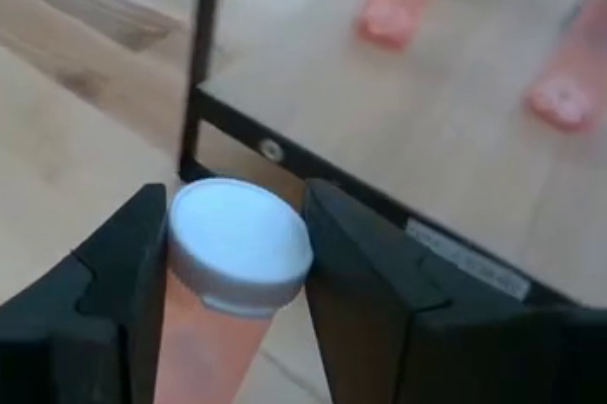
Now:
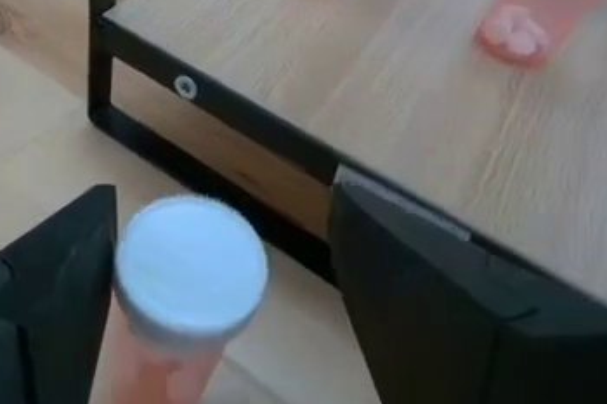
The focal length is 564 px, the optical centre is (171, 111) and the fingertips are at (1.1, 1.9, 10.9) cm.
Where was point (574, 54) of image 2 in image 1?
out of view
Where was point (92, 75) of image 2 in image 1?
[185, 138]
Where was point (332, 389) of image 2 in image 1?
out of view
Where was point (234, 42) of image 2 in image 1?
[312, 110]
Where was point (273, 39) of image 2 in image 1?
[344, 106]
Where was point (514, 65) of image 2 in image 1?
[563, 129]
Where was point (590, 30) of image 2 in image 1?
out of view
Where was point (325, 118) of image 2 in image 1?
[394, 177]
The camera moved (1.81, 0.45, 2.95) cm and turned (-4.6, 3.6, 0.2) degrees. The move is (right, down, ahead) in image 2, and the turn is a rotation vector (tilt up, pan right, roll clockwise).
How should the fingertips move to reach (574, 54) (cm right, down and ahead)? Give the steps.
In image 1: out of view, so can't triangulate
Depth ~ 20.6 cm
Right of the camera ~ 14.9 cm
Down from the camera ~ -2.1 cm
Offset = (right, down, depth) - fingertips = (14.9, -2.1, 20.6) - (1.1, 1.9, 10.9) = (13.8, -4.0, 9.7) cm
Is that point where the fingertips would close? no
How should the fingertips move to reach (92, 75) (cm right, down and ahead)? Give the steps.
In image 1: (185, 138)
Lens distortion: small
With the camera's turn undone = (185, 138) rotated by (4.6, -3.6, -0.2) degrees = (150, 93)
Disparity in x = 150 - 92 = 58 px
Pixels from centre = 150 - 171 = -21 px
Depth = (focal length * move right - pixels from centre * move ahead) / disparity = (564 * 1.81 - (-21) * 2.95) / 58 = (1020.84 - (-61.95)) / 58 = 1082.79 / 58 = 18.7 cm
Right of the camera = (x - centre x) * depth / focal length = (92 - 171) * 18.7 / 564 = -2.6 cm
Down from the camera = (y - centre y) * depth / focal length = (75 - 111) * 18.7 / 564 = -1.2 cm
Offset = (right, down, depth) - fingertips = (-2.6, -1.2, 18.7) - (1.1, 1.9, 10.9) = (-3.7, -3.1, 7.8) cm
Is that point where the fingertips would close? no
